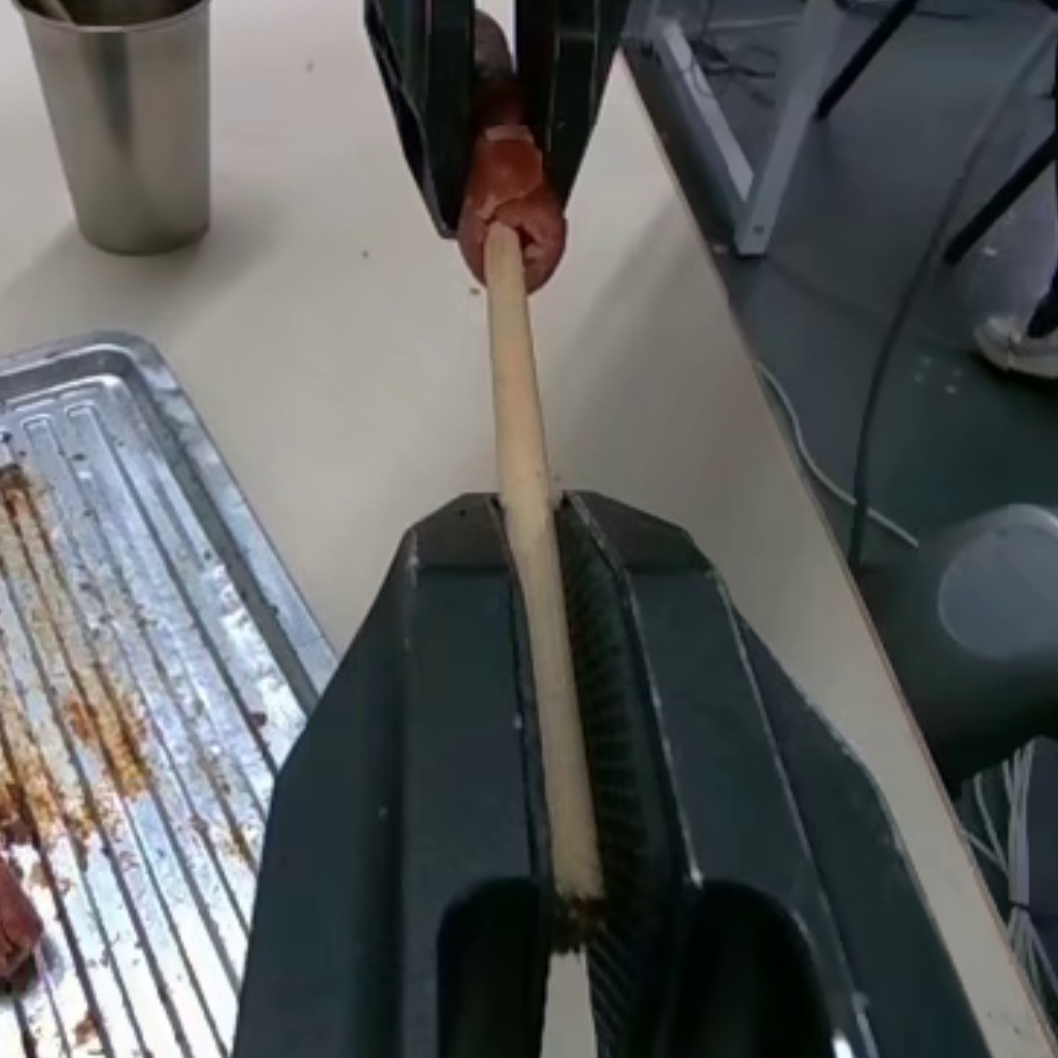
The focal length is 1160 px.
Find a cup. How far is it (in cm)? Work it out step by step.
Position in the image: (120, 71)
Opposite edges: (45, 100), (208, 100)
Span in the image = 208 − 45 = 163 px
Real span ≈ 5.3 cm
Distance from the camera = focal length × real span ÷ span in the image = 1160 × 5.3 ÷ 163 = 37.7 cm
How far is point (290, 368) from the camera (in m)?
0.37
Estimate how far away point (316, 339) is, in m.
0.38
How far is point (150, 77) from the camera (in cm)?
37.4
